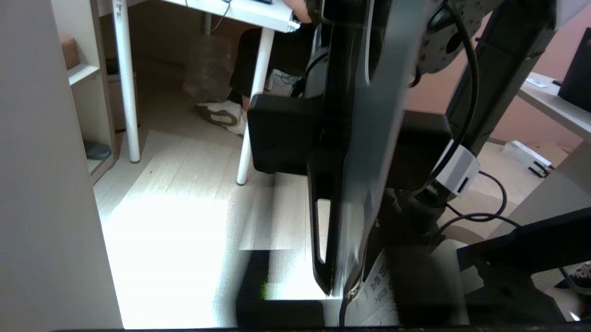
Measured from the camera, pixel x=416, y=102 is 2.34m away.
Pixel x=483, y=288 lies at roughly 0.21m from the camera.
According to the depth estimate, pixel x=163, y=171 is 1.30m from the camera.
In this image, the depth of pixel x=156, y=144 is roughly 1.42m.
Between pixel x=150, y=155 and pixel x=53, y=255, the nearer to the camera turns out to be pixel x=53, y=255.
